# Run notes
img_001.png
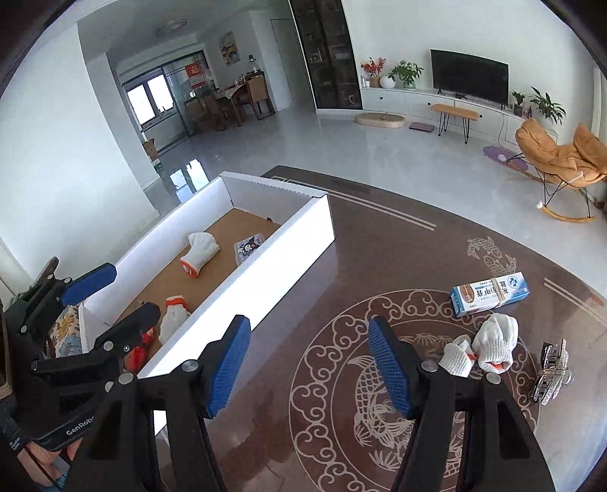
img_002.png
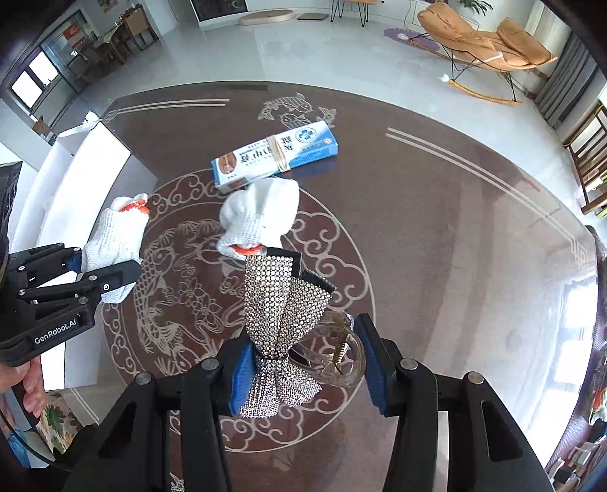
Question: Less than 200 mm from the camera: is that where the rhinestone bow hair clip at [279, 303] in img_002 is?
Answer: yes

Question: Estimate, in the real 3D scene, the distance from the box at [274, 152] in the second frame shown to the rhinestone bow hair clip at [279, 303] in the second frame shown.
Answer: About 213 mm, straight-line.

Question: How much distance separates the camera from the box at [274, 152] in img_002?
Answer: The box at [274, 152] in img_002 sits about 256 mm away.

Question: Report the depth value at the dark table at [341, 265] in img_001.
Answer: Estimated at 441 mm.

